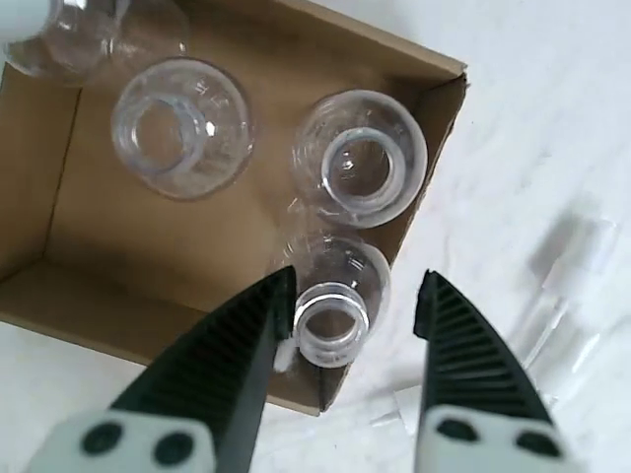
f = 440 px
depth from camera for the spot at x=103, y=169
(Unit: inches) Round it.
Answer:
around 9 in
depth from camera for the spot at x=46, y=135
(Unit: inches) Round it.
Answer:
around 8 in
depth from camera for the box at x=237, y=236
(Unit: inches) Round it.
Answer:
around 9 in
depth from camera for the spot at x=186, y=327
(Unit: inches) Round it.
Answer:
around 9 in
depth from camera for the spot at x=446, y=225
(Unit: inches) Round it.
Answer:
around 10 in
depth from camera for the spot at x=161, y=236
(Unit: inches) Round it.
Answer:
around 9 in
